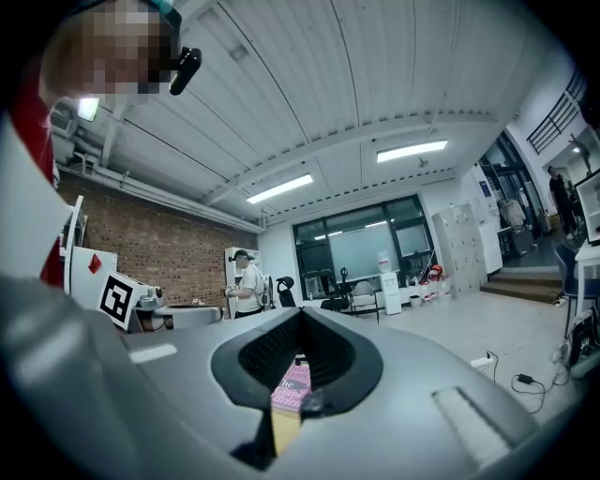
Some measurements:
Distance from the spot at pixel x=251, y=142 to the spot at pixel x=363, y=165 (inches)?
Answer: 76.7
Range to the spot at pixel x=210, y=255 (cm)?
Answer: 261.8
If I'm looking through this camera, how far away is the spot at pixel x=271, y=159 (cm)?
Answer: 194.3
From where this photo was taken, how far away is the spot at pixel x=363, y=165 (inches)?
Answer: 92.3
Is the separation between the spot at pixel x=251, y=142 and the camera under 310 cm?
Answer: Yes
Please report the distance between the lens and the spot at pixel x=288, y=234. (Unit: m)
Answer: 3.863
